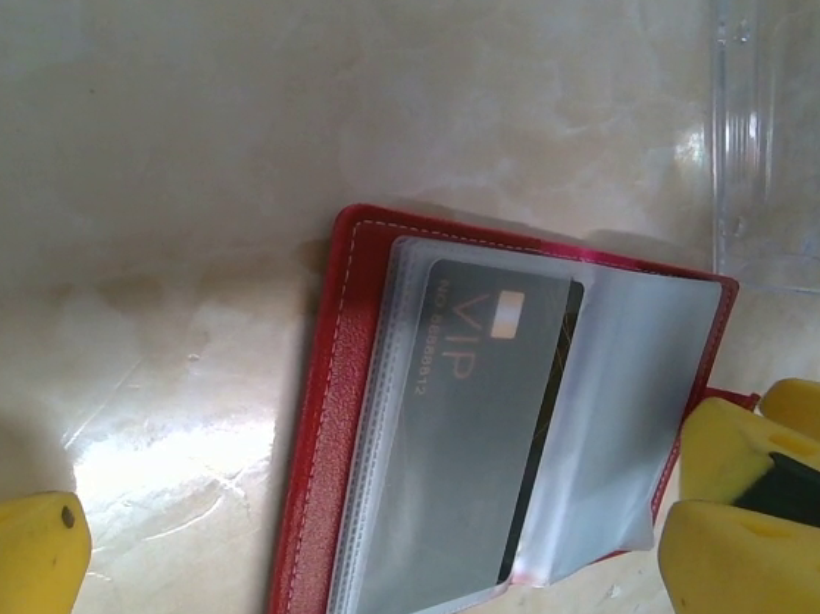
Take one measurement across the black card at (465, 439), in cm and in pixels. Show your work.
Physical span ≈ 8.7 cm
Edge pixels: (423, 608), (508, 271)
Span in pixels = √((508 - 423)² + (608 - 271)²) = 348 px
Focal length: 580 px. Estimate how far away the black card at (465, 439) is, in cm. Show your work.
Distance from the camera = focal length · physical span / span in pixels = 580 · 8.7 / 348 = 14.5 cm
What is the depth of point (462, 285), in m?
0.12
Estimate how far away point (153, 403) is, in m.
0.10
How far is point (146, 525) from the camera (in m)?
0.11
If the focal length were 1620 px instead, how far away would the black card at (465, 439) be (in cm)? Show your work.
Distance from the camera = focal length · physical span / span in pixels = 1620 · 8.7 / 348 = 40.5 cm
